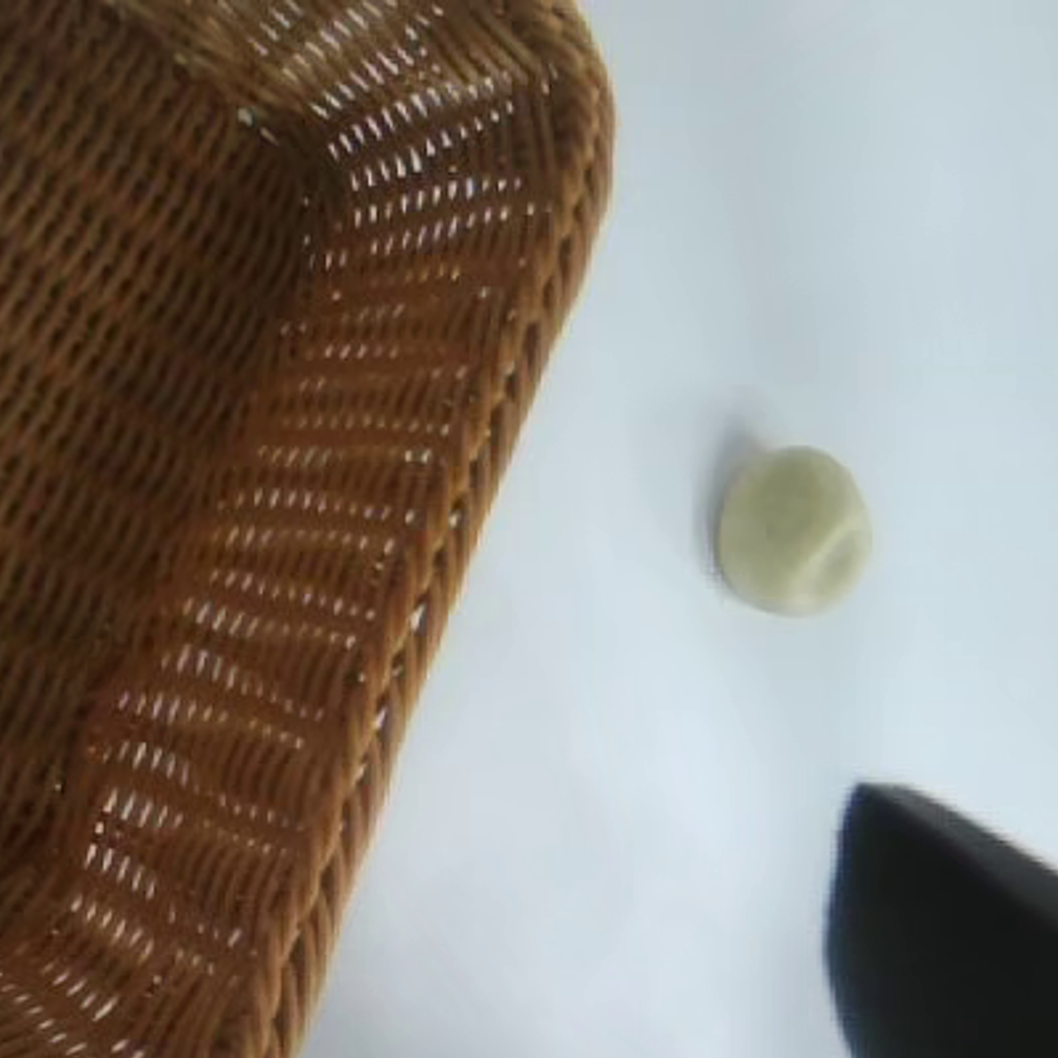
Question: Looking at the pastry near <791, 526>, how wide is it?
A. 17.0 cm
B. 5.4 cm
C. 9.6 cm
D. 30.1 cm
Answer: B

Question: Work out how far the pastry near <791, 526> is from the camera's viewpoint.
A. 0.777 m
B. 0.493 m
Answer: B

